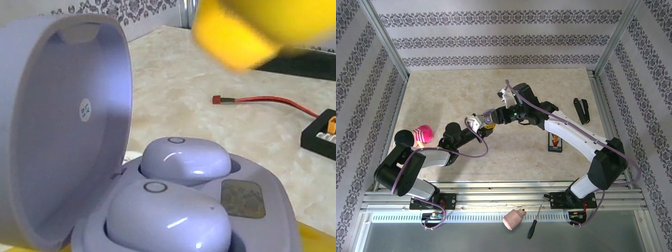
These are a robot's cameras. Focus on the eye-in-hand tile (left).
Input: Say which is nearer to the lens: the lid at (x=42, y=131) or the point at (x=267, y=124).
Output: the lid at (x=42, y=131)
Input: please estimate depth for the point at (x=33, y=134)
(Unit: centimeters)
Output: 6.6 cm
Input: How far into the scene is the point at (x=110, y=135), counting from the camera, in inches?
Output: 3.8 in
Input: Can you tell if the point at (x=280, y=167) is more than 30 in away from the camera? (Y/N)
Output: N
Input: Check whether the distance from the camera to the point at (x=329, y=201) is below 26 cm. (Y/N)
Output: N
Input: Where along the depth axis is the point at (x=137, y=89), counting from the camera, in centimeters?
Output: 55.9 cm
